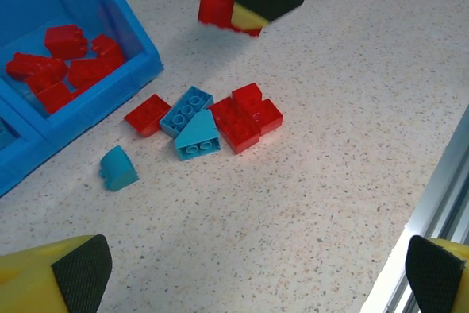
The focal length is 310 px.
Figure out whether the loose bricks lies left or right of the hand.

left

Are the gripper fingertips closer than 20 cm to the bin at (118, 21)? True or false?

False

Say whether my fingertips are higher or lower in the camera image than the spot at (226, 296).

Higher

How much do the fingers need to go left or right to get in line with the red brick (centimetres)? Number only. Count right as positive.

-3.8

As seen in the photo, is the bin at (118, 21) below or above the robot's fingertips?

Above

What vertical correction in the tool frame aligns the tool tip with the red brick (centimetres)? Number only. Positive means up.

5.3

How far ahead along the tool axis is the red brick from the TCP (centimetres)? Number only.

23.9

